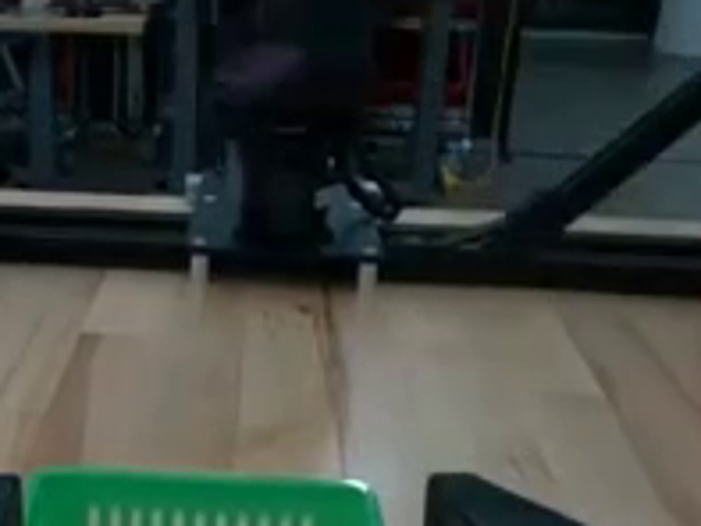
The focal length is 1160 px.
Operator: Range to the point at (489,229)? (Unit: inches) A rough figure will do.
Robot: Around 31 inches.
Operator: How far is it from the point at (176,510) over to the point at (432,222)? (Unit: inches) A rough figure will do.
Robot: Looks like 19 inches.
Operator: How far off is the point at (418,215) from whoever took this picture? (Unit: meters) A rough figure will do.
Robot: The depth is 0.84 meters.
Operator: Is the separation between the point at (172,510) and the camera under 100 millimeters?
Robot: No.
